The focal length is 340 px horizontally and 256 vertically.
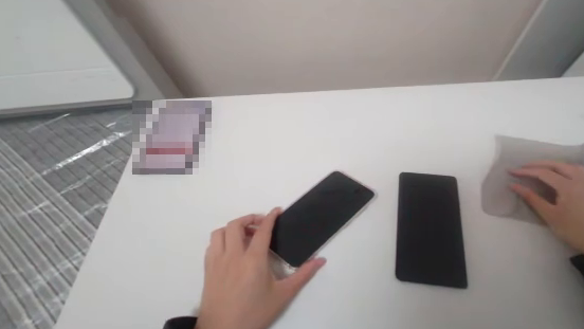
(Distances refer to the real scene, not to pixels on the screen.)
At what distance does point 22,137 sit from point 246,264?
29.64 inches

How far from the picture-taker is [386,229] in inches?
15.86

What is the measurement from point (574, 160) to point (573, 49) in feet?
1.693

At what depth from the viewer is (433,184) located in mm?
418

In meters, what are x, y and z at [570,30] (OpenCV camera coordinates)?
(0.642, -0.402, 0.648)

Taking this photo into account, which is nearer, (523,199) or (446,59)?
(523,199)

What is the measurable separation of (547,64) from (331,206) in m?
0.779

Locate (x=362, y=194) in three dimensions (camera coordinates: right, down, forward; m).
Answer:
(0.090, 0.049, 0.430)

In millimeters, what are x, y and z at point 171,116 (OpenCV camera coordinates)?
(-193, -106, 561)

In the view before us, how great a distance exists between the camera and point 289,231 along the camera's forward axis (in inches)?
16.82

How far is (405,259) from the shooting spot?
1.255 feet

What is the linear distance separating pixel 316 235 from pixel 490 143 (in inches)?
11.50

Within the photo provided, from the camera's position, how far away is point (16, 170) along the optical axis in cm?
76.8

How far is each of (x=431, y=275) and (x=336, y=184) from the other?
162mm

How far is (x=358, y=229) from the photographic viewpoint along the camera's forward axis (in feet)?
1.338

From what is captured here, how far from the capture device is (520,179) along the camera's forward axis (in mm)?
397

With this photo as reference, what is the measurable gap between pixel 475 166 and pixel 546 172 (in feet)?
0.263

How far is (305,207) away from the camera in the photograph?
1.419ft

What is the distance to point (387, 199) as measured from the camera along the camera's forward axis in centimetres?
42.1
